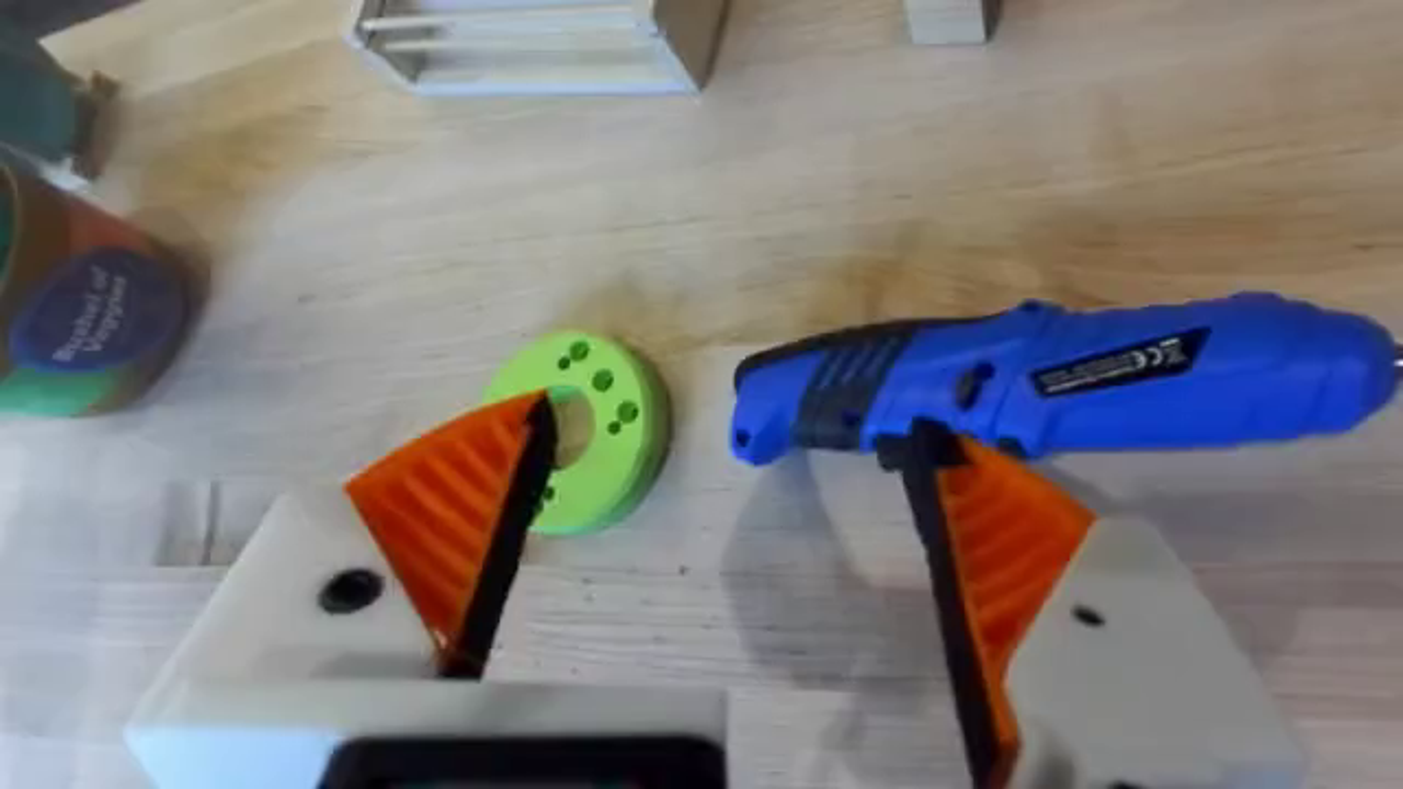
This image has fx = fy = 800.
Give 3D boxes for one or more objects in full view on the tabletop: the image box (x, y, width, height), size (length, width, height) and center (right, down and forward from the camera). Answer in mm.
green plastic ring: [484, 331, 187, 204]; [87, 73, 20]; [-46, 13, 348] mm

